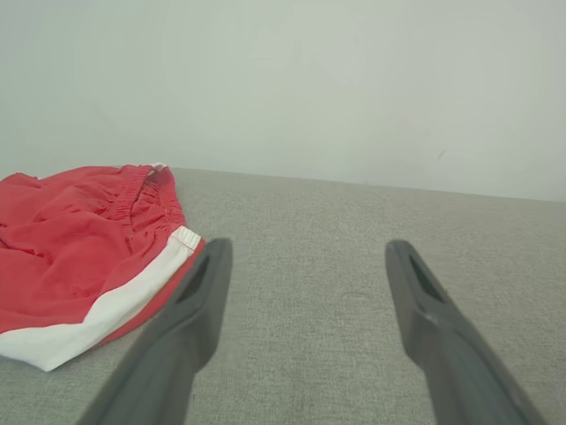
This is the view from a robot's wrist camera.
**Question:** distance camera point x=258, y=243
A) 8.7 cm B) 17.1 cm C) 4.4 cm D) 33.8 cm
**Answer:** D

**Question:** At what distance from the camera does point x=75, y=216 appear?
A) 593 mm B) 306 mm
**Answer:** B

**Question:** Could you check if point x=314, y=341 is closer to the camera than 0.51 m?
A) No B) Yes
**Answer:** B

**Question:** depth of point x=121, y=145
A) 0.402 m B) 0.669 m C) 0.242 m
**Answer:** B

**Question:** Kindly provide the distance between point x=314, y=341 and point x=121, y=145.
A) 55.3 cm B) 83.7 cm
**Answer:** A

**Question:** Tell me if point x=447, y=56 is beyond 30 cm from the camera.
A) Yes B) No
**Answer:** A

